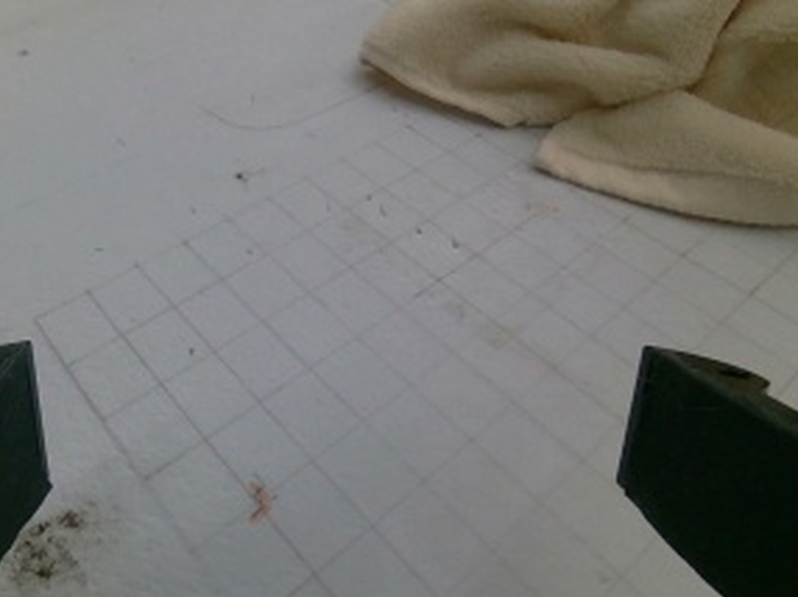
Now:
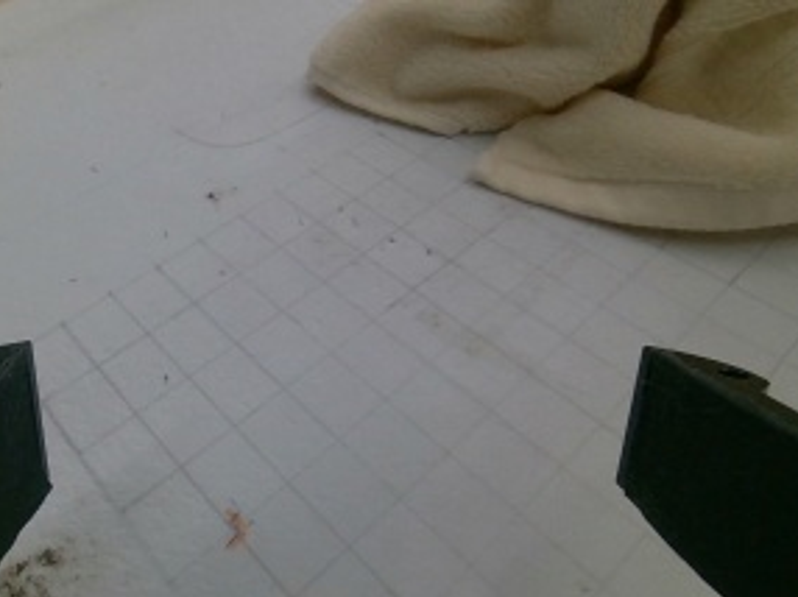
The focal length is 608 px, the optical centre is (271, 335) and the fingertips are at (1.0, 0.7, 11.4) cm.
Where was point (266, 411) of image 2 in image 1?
[291, 389]
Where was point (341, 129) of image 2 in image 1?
[372, 120]
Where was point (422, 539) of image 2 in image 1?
[445, 522]
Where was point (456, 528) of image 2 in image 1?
[478, 514]
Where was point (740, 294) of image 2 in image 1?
[761, 302]
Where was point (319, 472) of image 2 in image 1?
[343, 452]
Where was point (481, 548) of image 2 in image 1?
[503, 534]
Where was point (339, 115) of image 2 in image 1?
[374, 104]
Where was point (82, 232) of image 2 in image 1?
[108, 203]
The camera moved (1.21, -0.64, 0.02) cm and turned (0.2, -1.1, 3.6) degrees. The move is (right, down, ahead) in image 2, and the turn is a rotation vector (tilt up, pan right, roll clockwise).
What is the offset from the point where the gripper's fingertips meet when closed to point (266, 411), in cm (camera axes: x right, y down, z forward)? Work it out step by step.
Same point in image 1: (291, 389)
Lens distortion: small
Without the rotation = (291, 389) rotated by (-0.2, 1.1, -3.6) degrees = (306, 389)
Shift in x = 306 − 266 = 40 px
Pixels from centre = 306 − 271 = 35 px
Depth = (focal length × move right − pixels from centre × move ahead) / shift = (608 × 1.21 − 35 × 0.02) / 40 = (735.68 − 0.7) / 40 = 734.98 / 40 = 18.4 cm
Right of the camera = (x − centre x) × depth / focal length = (266 − 271) × 18.4 / 608 = -0.2 cm
Down from the camera = (y − centre y) × depth / focal length = (411 − 335) × 18.4 / 608 = 2.3 cm
Offset = (right, down, depth) − fingertips = (-0.2, 2.3, 18.4) − (1.0, 0.7, 11.4) = (-1.2, 1.6, 7.0) cm
Would closing now pinch that exact spot? no
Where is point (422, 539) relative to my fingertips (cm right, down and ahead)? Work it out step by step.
Same point in image 1: (445, 522)
Lens distortion: small
Without the rotation = (445, 522) rotated by (-0.2, 1.1, -3.6) degrees = (469, 514)
Shift in x = 469 − 422 = 47 px
Pixels from centre = 469 − 271 = 198 px
Depth = (focal length × move right − pixels from centre × move ahead) / shift = (608 × 1.21 − 198 × 0.02) / 47 = (735.68 − 3.96) / 47 = 731.72 / 47 = 15.6 cm
Right of the camera = (x − centre x) × depth / focal length = (422 − 271) × 15.6 / 608 = 3.9 cm
Down from the camera = (y − centre y) × depth / focal length = (539 − 335) × 15.6 / 608 = 5.2 cm
Offset = (right, down, depth) − fingertips = (3.9, 5.2, 15.6) − (1.0, 0.7, 11.4) = (2.9, 4.5, 4.2) cm
Would closing now pinch that exact spot? no
